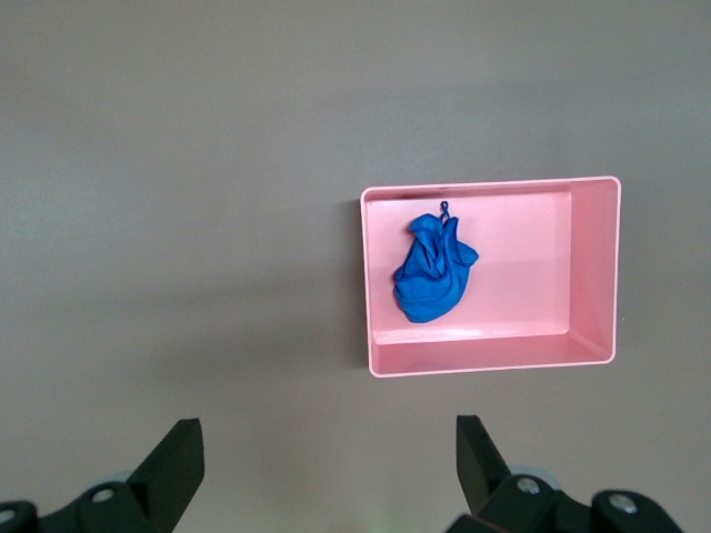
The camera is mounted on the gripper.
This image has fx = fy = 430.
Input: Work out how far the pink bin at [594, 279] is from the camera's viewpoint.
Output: That's 58.3 cm.
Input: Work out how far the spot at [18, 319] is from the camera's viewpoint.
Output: Roughly 62.9 cm from the viewpoint.
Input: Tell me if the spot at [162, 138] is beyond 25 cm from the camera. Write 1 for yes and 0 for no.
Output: 1
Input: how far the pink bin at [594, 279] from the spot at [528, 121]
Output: About 23.7 cm.
